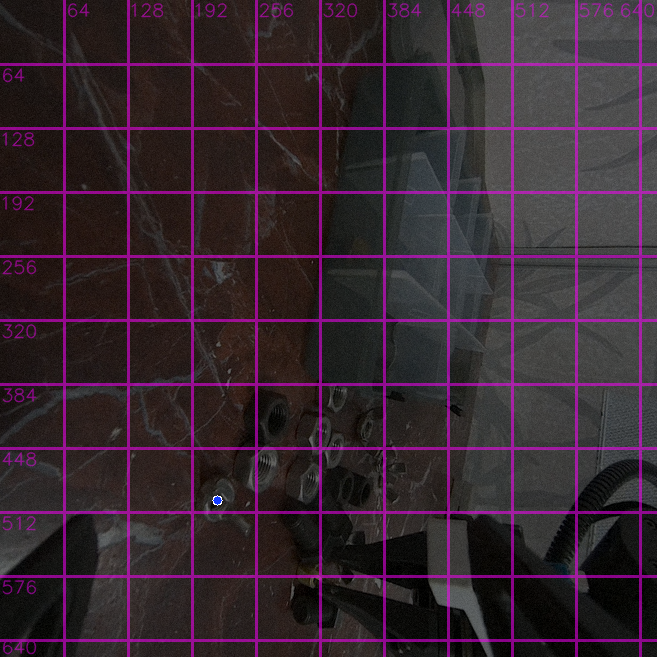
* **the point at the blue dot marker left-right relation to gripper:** Left.
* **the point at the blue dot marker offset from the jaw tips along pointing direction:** 6.9 centimetres.
